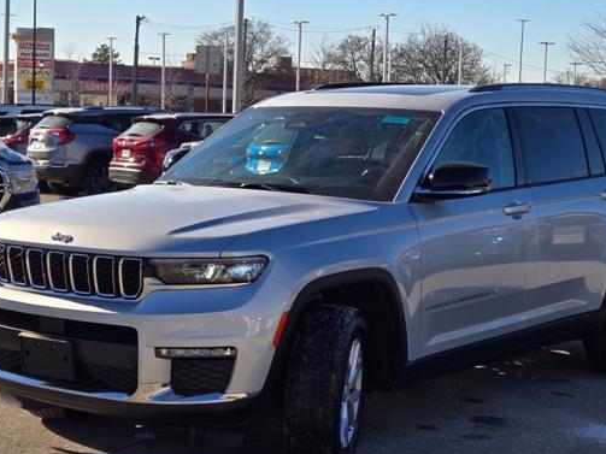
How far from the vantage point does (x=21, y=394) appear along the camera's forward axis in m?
4.67

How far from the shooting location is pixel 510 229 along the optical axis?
5751 mm

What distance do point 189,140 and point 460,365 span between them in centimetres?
1293

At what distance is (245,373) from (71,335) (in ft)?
2.50

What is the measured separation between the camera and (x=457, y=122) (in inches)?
221

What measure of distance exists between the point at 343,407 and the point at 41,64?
62286mm

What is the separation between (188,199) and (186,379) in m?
1.12

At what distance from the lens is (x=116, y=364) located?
170 inches

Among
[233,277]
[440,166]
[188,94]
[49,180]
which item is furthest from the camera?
[188,94]

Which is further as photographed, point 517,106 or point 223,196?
point 517,106

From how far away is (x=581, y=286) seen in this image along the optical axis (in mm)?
6429

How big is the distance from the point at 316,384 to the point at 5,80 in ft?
125

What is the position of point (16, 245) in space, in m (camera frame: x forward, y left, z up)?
(4.72, 1.29, -0.08)

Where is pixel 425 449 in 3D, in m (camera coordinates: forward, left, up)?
(5.23, -0.62, -1.12)

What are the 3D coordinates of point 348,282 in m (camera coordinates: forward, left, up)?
(4.72, -0.21, -0.25)

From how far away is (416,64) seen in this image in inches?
2482

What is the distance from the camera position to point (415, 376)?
5224mm

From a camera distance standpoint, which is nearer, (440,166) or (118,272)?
(118,272)

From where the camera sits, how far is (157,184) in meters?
5.82

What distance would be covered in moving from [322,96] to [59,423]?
2351 mm

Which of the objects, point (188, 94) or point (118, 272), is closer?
point (118, 272)

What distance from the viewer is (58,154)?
63.5 feet

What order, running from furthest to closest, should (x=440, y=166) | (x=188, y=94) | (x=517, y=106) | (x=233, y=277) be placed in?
(x=188, y=94), (x=517, y=106), (x=440, y=166), (x=233, y=277)
